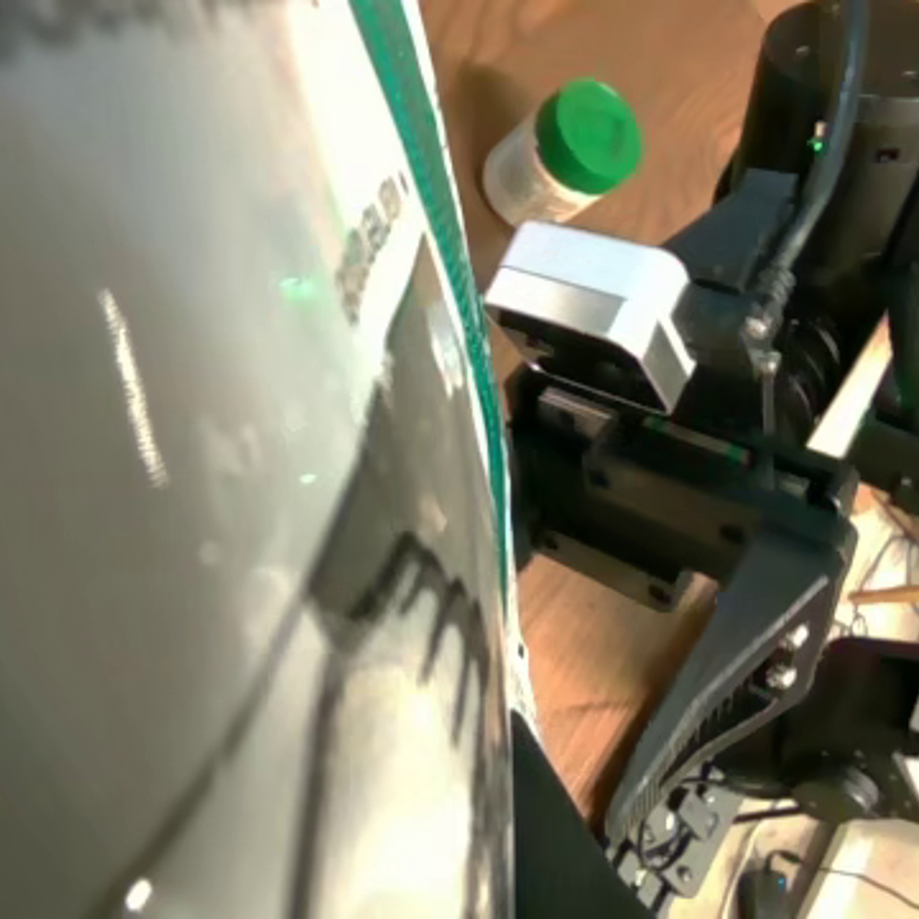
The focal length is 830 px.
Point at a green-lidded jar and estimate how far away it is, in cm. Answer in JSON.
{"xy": [570, 151], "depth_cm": 50.2}
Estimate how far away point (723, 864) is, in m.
0.532
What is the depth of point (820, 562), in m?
0.189
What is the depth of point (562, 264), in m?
0.178
